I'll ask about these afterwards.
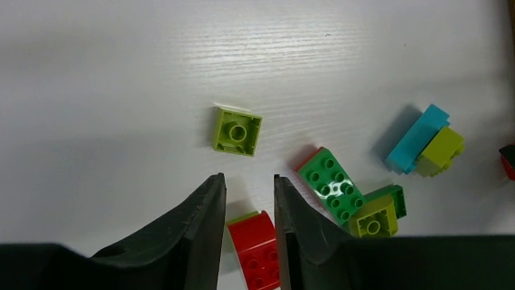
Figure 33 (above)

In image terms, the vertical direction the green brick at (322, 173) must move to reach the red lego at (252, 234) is down.
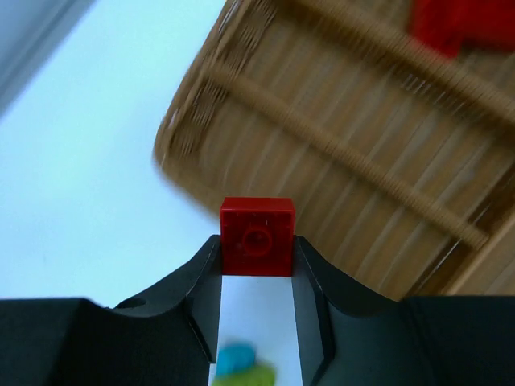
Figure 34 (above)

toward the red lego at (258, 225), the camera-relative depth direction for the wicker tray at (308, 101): closer
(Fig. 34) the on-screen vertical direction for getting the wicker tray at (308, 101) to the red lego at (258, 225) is down
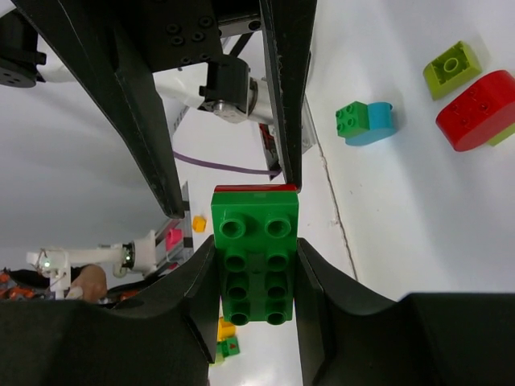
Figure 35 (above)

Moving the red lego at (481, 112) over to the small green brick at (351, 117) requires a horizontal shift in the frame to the left.
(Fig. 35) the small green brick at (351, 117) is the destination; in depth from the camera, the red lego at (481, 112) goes farther
